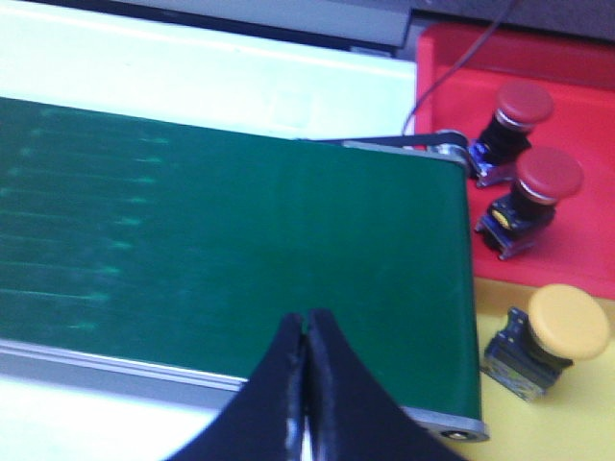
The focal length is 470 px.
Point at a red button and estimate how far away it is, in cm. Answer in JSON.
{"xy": [524, 101], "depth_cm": 32.1}
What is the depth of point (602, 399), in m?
0.287
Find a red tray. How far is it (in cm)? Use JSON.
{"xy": [573, 254], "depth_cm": 34.4}
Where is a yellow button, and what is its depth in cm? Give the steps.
Position in the image: (569, 322)
Opposite edges: (529, 321), (607, 321)
Span in the image = 607 - 529 = 78 px
True span ≈ 3.7 cm
Distance from the camera = focal length * true span / span in the image = 470 * 3.7 / 78 = 22.3 cm
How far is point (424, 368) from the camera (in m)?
0.222
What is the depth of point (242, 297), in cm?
23.7
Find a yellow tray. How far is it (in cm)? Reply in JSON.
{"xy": [567, 424], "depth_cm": 27.8}
